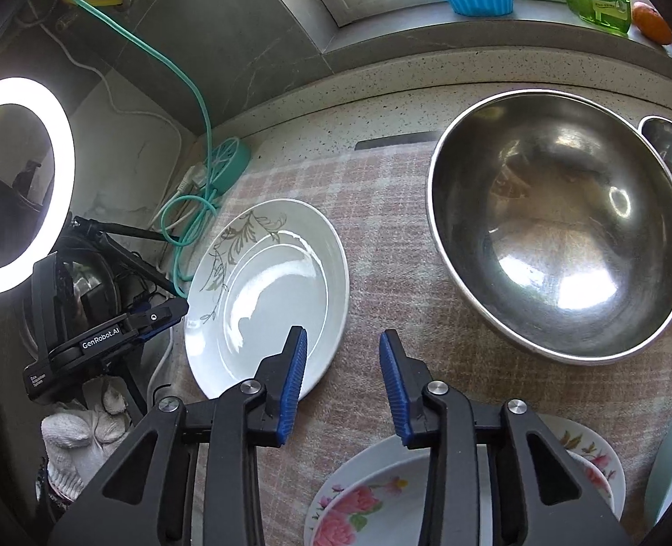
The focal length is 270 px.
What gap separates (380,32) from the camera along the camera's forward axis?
239 mm

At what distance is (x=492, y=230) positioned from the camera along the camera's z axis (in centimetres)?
12.2

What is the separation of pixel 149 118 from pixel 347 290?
546 millimetres

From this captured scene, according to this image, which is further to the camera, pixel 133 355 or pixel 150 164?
pixel 150 164

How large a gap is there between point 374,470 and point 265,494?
0.125 metres

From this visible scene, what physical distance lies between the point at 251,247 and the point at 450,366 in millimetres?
204

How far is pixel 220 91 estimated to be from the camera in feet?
1.192

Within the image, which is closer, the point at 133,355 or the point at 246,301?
the point at 246,301

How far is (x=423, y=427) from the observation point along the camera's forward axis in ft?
0.218

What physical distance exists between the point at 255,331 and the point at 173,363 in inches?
8.18

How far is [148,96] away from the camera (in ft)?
1.208

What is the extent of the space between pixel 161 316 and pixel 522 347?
0.253 metres

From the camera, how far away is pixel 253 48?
0.278 meters

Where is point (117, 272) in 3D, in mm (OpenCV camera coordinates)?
(-483, 2, 460)

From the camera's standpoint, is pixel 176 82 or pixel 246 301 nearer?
pixel 246 301

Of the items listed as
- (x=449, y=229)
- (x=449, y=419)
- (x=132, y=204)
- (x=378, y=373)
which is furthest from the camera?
(x=132, y=204)

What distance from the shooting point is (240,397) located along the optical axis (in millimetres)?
72

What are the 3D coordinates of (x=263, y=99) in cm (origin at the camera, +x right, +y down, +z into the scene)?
(-12.2, -28.8, 37.7)

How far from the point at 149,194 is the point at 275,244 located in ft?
1.232

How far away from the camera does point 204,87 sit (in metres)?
0.357

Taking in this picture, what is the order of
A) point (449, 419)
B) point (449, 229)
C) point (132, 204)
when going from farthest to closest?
point (132, 204)
point (449, 229)
point (449, 419)

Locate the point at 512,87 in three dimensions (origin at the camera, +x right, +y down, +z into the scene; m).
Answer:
(0.214, -0.224, 0.221)

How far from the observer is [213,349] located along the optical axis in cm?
23.1
